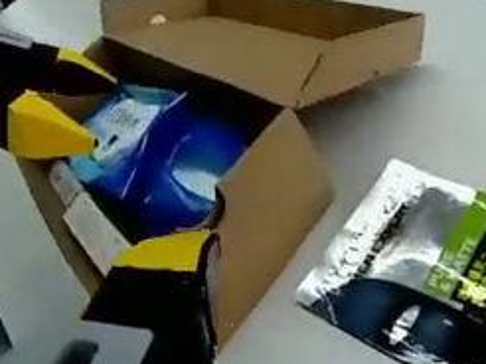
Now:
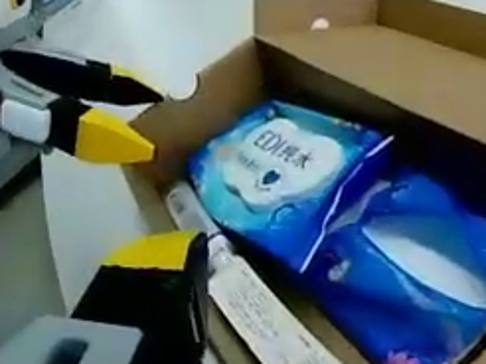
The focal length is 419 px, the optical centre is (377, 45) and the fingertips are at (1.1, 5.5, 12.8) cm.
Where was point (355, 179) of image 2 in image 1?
[157, 128]
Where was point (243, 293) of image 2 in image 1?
[87, 218]
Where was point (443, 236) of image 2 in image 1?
[216, 161]
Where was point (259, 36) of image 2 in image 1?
[106, 35]
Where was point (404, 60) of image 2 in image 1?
[217, 40]
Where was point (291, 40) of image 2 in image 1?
[131, 35]
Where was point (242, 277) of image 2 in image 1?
[86, 208]
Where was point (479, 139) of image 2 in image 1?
[239, 86]
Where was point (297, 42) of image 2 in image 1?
[134, 35]
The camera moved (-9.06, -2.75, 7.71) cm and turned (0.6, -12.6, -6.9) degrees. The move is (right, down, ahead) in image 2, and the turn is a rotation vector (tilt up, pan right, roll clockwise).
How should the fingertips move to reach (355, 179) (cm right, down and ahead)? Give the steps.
Same point in image 1: (157, 128)
Lens distortion: too large to triangulate
Estimated depth ≈ 22.8 cm
Right of the camera ≈ -1.3 cm
Down from the camera ≈ 7.6 cm
Offset = (right, down, depth) - fingertips = (-1.3, 7.6, 22.8) - (1.1, 5.5, 12.8) = (-2.4, 2.1, 10.0) cm
Would closing now pinch that exact spot? no
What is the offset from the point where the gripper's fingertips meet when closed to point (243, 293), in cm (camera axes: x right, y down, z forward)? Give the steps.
Same point in image 1: (87, 218)
Lens distortion: noticeable, but triangulation still works here
Without the rotation = (87, 218) rotated by (-0.6, 12.6, 6.9) degrees = (190, 176)
Disparity in y = 176 - 293 = -117 px
Pixels from centre = 176 - 45 = 131 px
Depth = (focal length * move down - pixels from centre * move ahead) / disparity = (419 * (-2.75) - 131 * 7.71) / (-117) = (-1152.25 - 1010.01) / (-117) = -2162.26 / (-117) = 18.5 cm
Right of the camera ≈ -7.0 cm
Down from the camera ≈ 13.1 cm
Offset = (right, down, depth) - fingertips = (-7.0, 13.1, 18.5) - (1.1, 5.5, 12.8) = (-8.1, 7.6, 5.7) cm
Would closing now pinch that exact spot? no
